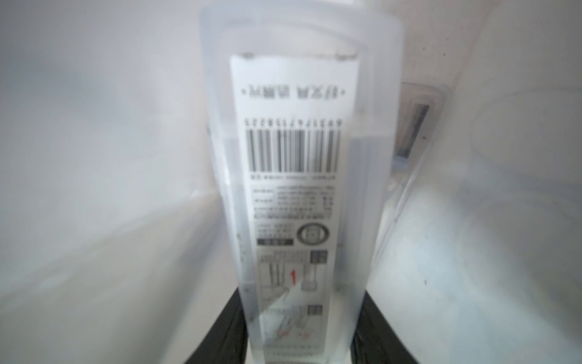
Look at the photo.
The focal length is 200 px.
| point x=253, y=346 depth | 0.064 m |
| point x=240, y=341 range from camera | 0.062 m |
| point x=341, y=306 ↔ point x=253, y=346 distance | 0.030 m |
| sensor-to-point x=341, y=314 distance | 0.065 m |
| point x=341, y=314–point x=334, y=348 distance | 0.010 m |
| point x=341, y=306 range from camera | 0.065 m |
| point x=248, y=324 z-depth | 0.066 m |
